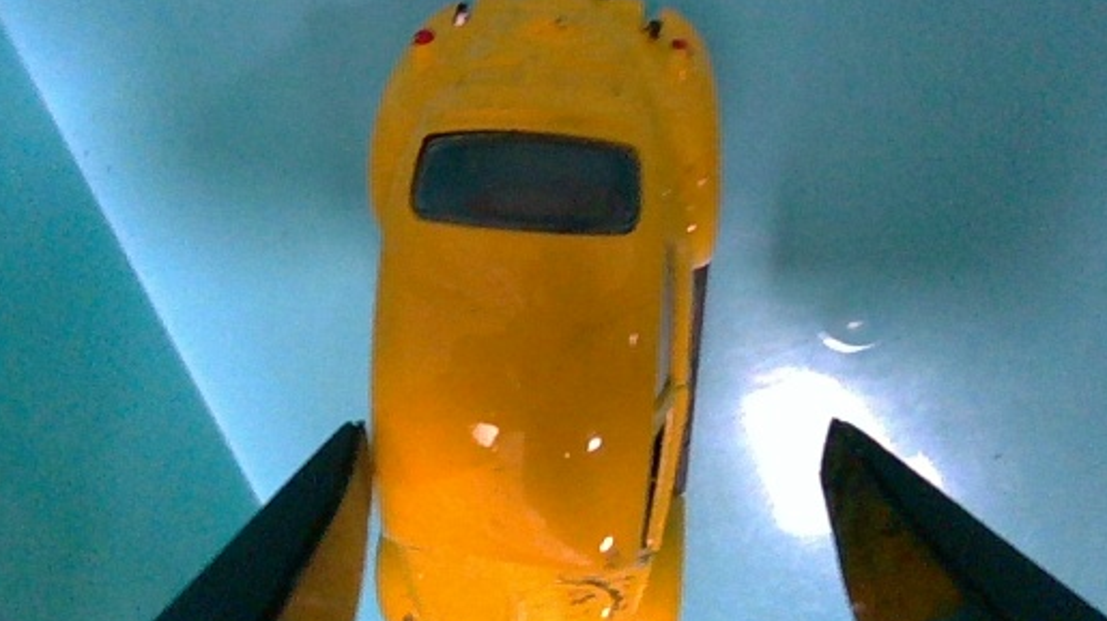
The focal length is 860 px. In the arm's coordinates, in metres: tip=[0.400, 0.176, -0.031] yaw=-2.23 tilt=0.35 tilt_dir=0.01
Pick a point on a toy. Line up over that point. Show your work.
Toy: at (538, 368)
Spot straight below the gripper: (579, 429)
Gap right in the picture ≈ -0.004 m
Gap up in the picture ≈ 0.011 m
Picture right, in the arm's axes = (cos(yaw), sin(yaw)) = (cos(-2.23), sin(-2.23)) = (-0.612, -0.790)
Picture up, in the arm's axes = (-sin(yaw), cos(yaw)) = (0.790, -0.612)
Move = gap right * picture right + gap up * picture up = -0.004 * (-0.612, -0.790) + 0.011 * (0.790, -0.612) = (0.011, -0.004) m
New position = tip + move = (0.400, 0.176) + (0.011, -0.004) = (0.411, 0.172) m
Length of the move = sqrt(0.011^2 + (-0.004)^2) = 0.012 m
Lined up before moving (within 0.02 m)? 0.012 < 0.02, so yes
